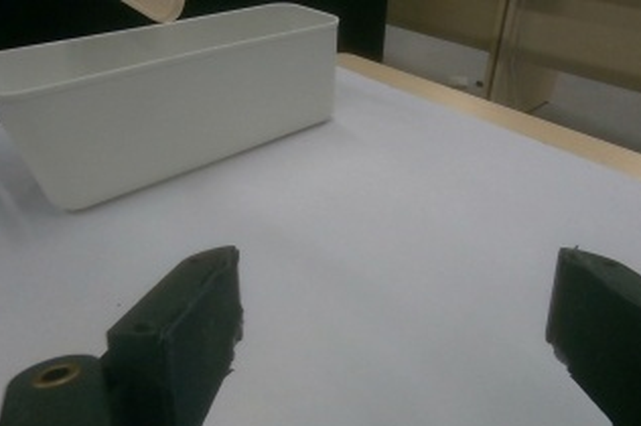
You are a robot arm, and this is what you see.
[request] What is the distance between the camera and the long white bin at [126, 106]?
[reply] roughly 30.0 centimetres
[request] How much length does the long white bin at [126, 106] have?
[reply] roughly 25.1 centimetres
